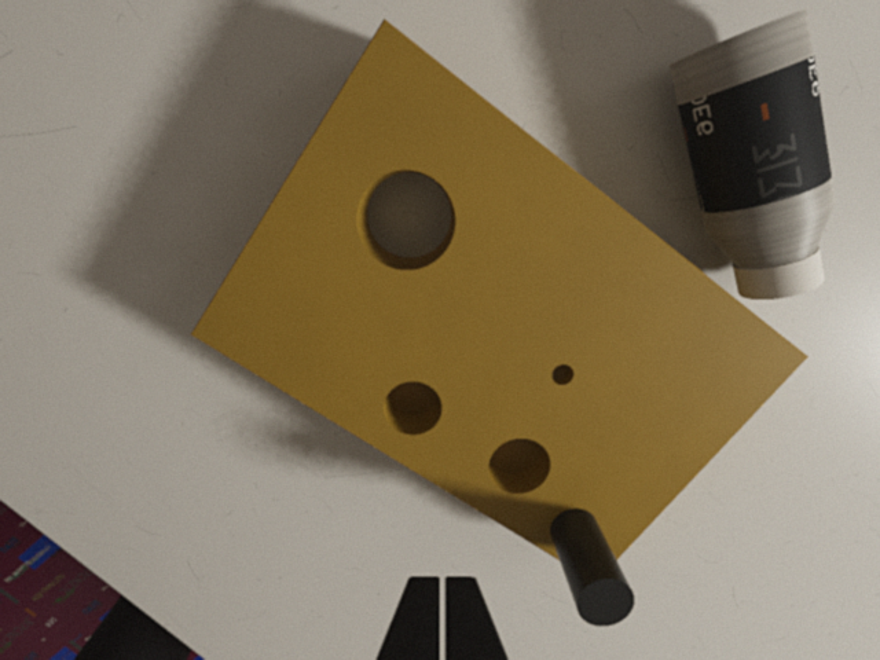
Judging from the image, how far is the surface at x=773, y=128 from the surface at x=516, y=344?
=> 5 inches
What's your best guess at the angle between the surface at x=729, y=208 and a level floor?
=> 61 deg
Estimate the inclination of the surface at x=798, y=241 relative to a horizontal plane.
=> 25 deg
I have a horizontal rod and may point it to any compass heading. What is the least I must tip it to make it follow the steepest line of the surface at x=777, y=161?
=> 15 deg
